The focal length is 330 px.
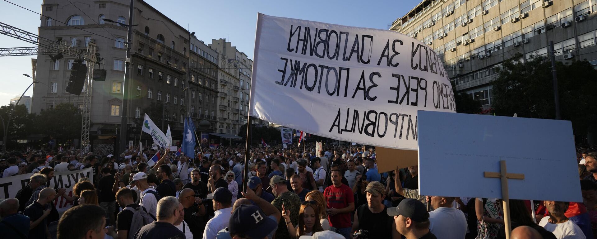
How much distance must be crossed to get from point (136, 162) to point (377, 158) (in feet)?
37.2

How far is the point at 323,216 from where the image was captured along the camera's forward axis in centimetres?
443

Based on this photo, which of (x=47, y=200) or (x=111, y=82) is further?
(x=111, y=82)

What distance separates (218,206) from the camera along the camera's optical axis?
165 inches

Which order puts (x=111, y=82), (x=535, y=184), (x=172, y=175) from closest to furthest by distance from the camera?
(x=535, y=184) < (x=172, y=175) < (x=111, y=82)

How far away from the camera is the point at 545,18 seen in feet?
104

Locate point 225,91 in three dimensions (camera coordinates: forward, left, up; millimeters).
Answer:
(77000, 16791, 6373)

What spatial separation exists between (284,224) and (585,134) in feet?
114

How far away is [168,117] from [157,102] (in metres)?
4.22

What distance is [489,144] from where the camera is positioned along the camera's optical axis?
104 inches

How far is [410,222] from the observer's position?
2.90m

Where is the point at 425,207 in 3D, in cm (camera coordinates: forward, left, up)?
(295, -112, -77)

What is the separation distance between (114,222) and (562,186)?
7962mm

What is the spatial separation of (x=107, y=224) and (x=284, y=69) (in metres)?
5.96

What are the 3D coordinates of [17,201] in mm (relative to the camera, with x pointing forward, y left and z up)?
(4418, 3708, -1085)

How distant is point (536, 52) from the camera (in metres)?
24.1

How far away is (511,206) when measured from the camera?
3.55 m

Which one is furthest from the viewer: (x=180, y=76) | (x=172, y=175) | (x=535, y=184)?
(x=180, y=76)

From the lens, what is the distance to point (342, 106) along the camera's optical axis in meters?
4.24

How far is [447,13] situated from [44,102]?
56130 millimetres

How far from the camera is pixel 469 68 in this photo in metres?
41.9

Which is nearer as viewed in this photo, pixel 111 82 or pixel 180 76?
pixel 111 82

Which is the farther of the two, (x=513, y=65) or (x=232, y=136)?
(x=232, y=136)
